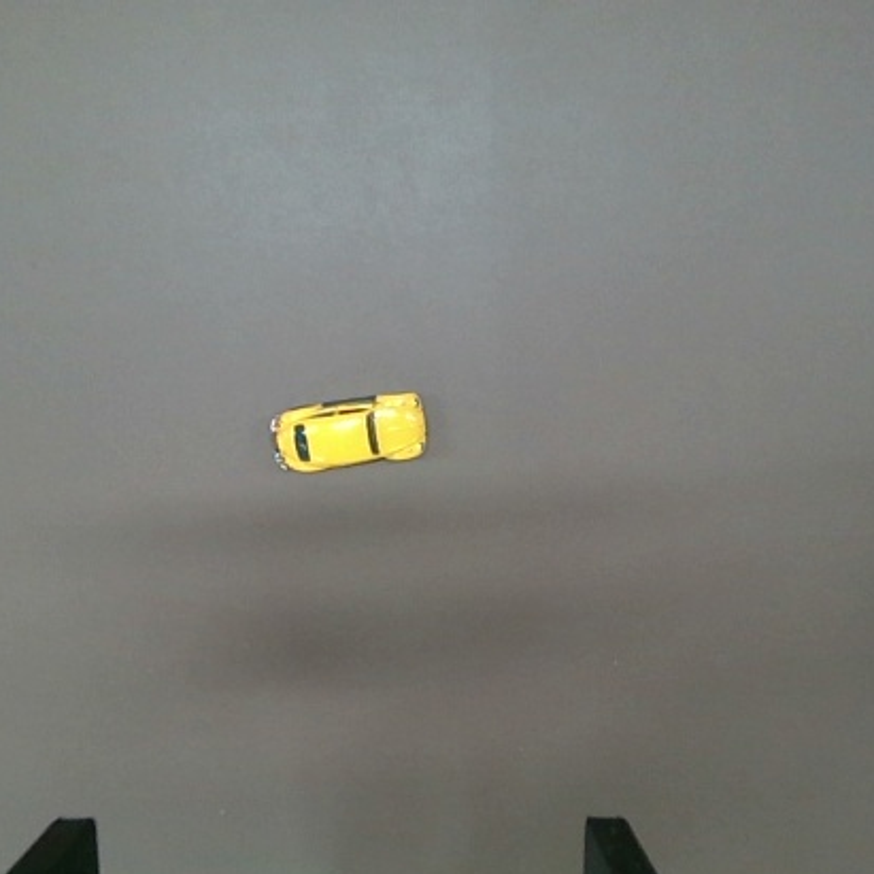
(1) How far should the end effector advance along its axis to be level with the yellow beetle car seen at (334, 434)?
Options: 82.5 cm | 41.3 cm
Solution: 41.3 cm
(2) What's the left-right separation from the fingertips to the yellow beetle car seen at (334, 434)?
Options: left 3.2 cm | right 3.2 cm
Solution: left 3.2 cm
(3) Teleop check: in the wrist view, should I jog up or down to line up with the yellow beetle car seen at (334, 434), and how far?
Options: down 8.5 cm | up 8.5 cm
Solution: up 8.5 cm
